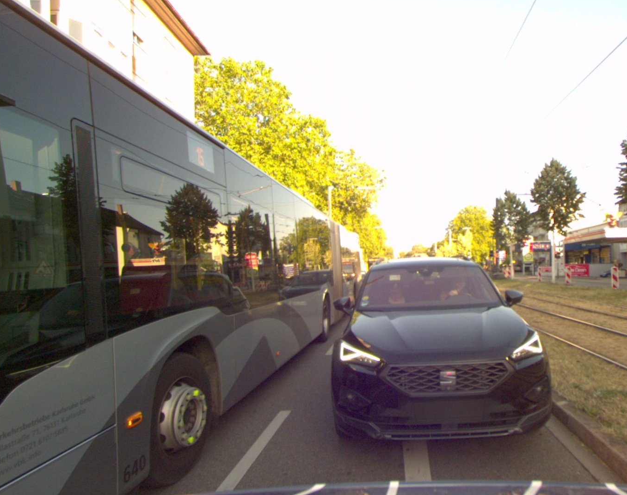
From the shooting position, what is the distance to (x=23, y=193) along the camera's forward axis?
223cm

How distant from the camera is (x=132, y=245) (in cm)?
729

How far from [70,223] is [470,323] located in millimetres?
3094

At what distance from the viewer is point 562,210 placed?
24.4 m

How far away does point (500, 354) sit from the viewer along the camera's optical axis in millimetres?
3025

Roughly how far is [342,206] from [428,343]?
5332 centimetres

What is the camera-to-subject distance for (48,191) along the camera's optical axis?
93.1 inches

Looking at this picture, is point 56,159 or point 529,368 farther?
point 529,368

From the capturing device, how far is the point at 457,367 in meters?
2.93

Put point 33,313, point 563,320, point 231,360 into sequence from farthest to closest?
point 563,320, point 231,360, point 33,313

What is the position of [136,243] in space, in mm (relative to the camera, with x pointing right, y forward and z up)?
(-2624, 7296, 34)

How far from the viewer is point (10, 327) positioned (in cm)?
221

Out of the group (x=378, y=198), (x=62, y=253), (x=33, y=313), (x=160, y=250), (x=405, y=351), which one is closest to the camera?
(x=33, y=313)

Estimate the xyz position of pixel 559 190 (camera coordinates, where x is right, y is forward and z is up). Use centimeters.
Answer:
(1558, 2409, 363)

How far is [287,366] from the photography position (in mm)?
6033

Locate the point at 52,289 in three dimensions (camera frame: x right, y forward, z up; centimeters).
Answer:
(-119, 228, -21)

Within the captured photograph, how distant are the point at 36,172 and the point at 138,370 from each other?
1.28 metres

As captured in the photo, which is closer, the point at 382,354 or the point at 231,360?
the point at 382,354

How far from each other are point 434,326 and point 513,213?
110 ft

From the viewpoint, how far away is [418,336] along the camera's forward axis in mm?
3535

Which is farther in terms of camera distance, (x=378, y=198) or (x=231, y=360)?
(x=378, y=198)

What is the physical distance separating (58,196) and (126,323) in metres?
1.19

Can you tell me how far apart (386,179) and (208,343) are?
153 feet
